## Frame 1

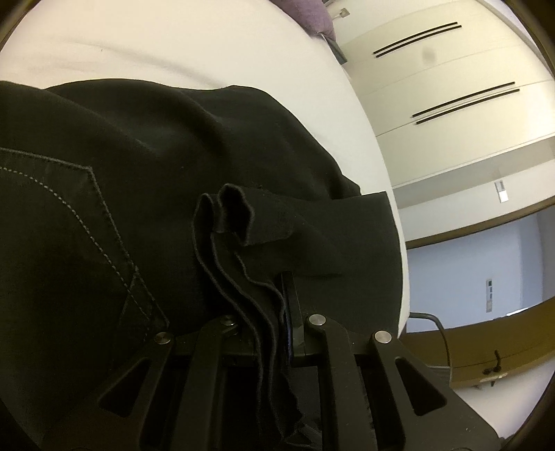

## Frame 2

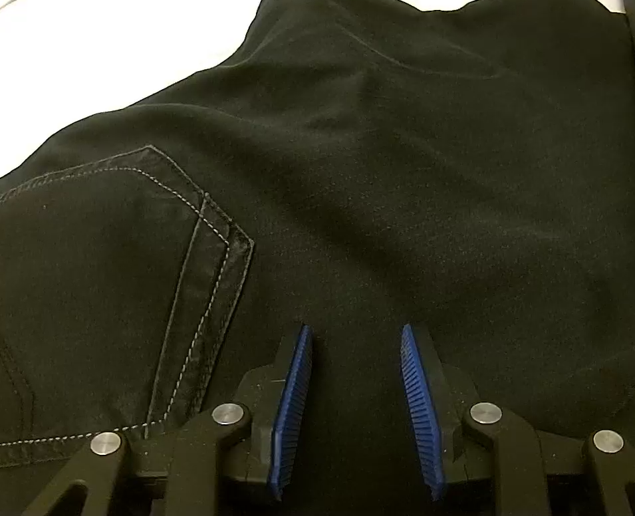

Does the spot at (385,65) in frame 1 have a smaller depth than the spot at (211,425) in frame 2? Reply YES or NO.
NO
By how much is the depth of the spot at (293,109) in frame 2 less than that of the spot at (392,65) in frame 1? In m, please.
1.2 m
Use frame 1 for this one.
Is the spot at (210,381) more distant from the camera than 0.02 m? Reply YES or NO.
YES
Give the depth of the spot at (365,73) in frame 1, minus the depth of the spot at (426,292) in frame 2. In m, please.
1.4 m
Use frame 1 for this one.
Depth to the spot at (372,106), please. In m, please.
1.6 m
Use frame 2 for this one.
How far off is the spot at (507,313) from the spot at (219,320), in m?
0.1 m
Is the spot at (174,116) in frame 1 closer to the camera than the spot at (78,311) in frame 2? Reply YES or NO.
YES
